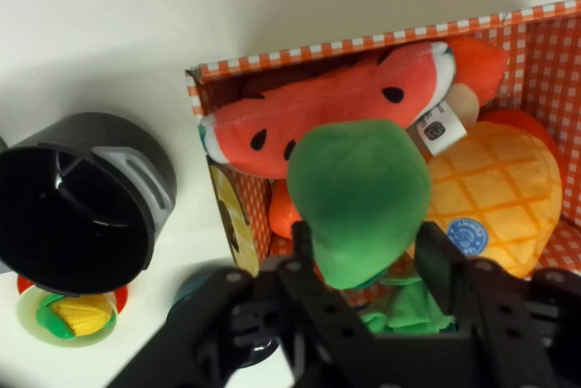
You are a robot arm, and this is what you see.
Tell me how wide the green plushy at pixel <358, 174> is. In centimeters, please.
Roughly 5.4 cm
